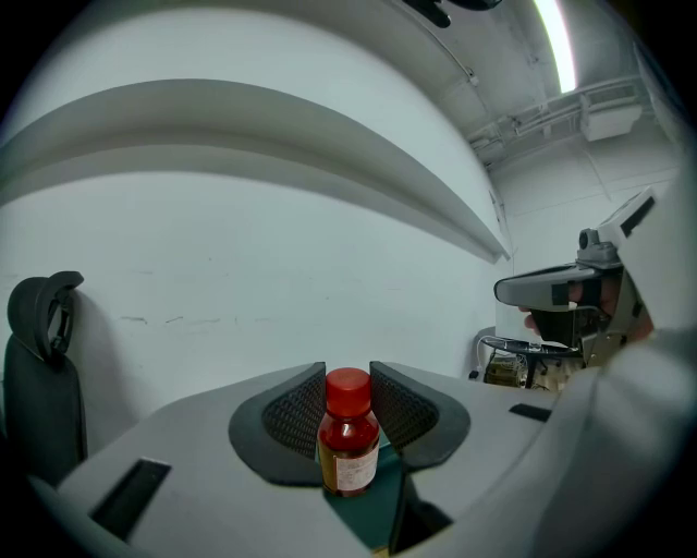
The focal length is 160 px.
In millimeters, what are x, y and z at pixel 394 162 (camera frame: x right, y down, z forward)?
(157, -414, 493)

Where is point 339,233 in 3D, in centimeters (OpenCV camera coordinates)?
(-3.1, -13.8, 46.8)

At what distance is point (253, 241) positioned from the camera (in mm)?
340

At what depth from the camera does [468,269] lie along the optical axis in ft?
3.372

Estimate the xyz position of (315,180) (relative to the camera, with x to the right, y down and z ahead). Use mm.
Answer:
(-104, -301, 442)

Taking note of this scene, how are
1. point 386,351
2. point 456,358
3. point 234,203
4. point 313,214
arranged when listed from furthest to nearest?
point 456,358, point 386,351, point 313,214, point 234,203

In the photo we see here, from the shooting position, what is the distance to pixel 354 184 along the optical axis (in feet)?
1.715

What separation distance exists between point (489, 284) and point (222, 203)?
202.4cm

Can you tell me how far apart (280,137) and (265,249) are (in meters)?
0.341

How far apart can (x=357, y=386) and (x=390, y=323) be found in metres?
0.467

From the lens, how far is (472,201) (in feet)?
2.676

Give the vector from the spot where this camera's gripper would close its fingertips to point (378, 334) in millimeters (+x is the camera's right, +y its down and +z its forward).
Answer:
(83, 116, 396)

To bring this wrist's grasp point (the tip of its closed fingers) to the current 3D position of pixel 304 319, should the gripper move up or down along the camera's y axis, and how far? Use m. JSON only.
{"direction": "down", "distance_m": 0.041}

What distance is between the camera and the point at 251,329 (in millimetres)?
318

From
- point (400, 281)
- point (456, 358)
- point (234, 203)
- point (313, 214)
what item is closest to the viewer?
point (234, 203)

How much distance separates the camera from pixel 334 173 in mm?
482

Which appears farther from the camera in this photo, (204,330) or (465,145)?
(465,145)

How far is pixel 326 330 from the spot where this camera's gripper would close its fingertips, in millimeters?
319

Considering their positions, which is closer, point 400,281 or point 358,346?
point 358,346

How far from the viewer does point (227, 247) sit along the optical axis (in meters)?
0.308

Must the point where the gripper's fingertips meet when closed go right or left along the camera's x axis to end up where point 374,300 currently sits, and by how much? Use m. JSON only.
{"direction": "right", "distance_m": 0.068}

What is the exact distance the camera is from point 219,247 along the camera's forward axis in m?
0.299

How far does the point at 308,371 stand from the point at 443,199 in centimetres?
91.2

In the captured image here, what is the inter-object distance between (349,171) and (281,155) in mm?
233

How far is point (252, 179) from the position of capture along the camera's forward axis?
34.4cm

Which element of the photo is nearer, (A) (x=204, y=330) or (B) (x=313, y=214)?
(A) (x=204, y=330)

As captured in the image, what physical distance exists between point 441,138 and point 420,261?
2.665 feet
